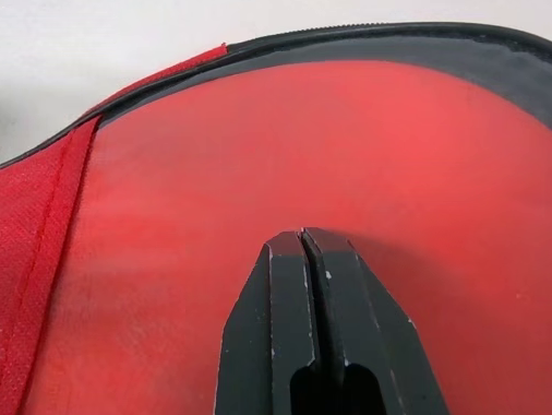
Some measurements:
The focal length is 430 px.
camera to point column 10, row 96 distance pls
(in metres) Return JSON.
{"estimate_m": 0.207}
What distance is point column 408, row 31 from the camera at in metres? Return JSON.
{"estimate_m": 0.143}
Compared to point column 390, row 370, how much farther from the lens is point column 110, row 273 in metres? Return JSON.
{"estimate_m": 0.054}
Please identify which of point column 304, row 257 and point column 283, row 208 is nearest the camera. Return JSON.
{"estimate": "point column 304, row 257"}
